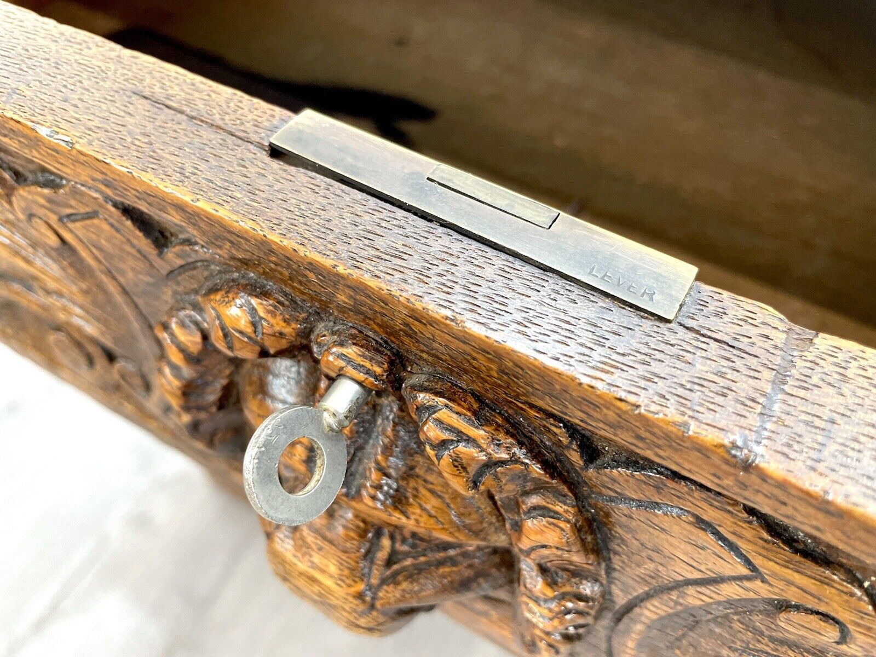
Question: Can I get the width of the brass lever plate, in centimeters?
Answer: 0.8 centimeters.

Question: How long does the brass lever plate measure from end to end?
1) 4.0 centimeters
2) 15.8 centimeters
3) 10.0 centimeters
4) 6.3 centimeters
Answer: 4

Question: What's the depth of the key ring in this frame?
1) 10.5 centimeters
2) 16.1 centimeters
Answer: 2

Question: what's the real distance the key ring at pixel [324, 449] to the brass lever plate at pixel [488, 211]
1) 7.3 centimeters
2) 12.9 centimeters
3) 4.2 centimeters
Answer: 3

